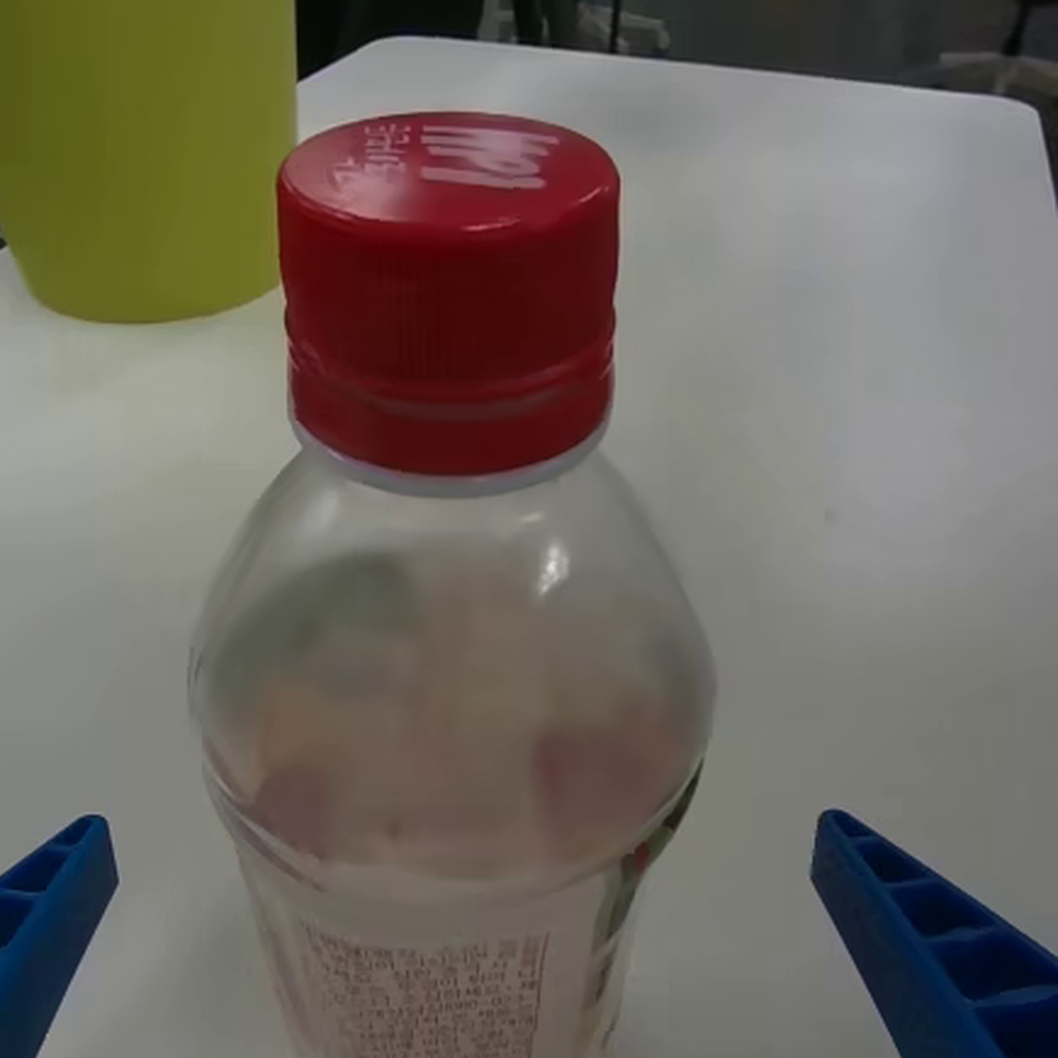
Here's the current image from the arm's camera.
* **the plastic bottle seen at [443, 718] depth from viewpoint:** 10cm
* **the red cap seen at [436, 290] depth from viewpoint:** 7cm
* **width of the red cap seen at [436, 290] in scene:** 3cm
